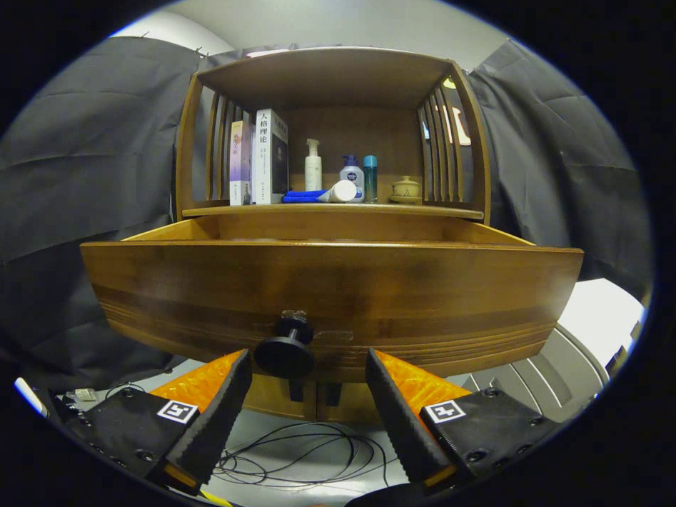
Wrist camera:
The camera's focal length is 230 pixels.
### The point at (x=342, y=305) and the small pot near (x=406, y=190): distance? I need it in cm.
Approximately 50 centimetres

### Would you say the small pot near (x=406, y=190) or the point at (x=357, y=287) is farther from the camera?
The small pot near (x=406, y=190)

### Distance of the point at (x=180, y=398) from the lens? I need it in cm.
Approximately 6 centimetres

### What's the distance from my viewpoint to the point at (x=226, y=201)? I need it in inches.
Approximately 20 inches

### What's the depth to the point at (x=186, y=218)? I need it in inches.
Approximately 15 inches

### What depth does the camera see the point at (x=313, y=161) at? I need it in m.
Approximately 0.56 metres

